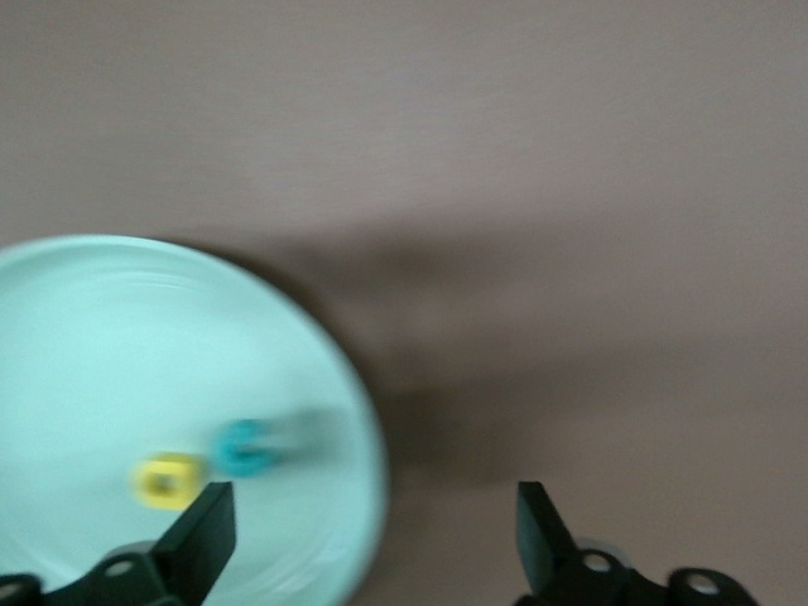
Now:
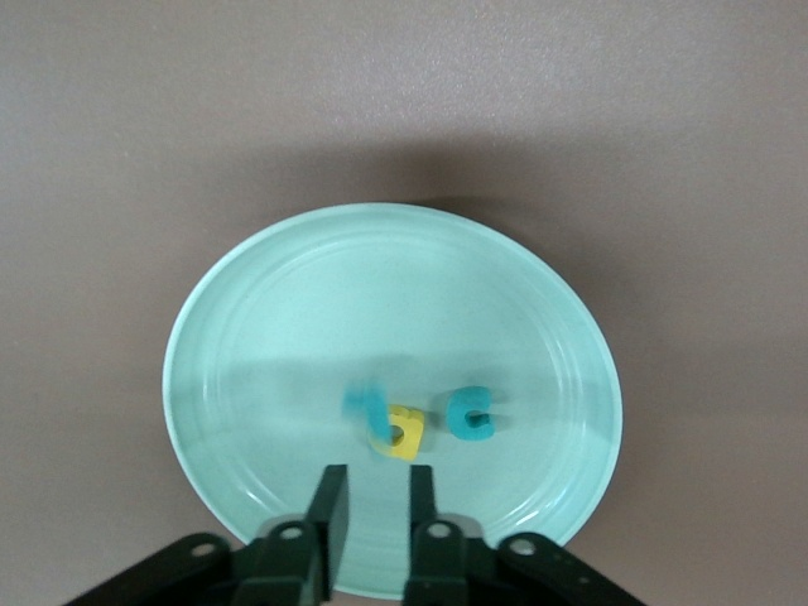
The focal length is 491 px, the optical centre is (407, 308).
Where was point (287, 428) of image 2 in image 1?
[53, 496]
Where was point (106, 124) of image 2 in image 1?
out of view
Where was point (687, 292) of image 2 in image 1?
[430, 293]
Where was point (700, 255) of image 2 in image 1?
[431, 255]
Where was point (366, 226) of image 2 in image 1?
[89, 266]
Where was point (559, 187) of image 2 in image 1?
[281, 206]
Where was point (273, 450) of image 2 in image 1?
[41, 523]
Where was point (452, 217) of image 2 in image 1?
[161, 244]
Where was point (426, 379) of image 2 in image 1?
[189, 418]
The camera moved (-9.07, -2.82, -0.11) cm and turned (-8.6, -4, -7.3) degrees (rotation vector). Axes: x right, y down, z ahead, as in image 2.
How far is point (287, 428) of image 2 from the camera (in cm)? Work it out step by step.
Match in image 1: (53, 496)
Lens distortion: small
Corrected for the turn = (53, 496) rotated by (8.6, 4, 7.3) degrees = (100, 369)
Disparity in x = 100 − 287 = -187 px
Pixels from centre = 100 − 407 = -307 px
Depth = (focal length × move right − pixels from centre × move ahead) / disparity = (491 × (-9.07) − (-307) × (-0.11)) / (-187) = (-4453.37 − 33.77) / (-187) = -4487.14 / (-187) = 24.0 cm
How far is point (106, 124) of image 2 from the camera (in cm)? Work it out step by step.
Match in image 1: out of view, so can't triangulate
Depth ≈ 20.2 cm
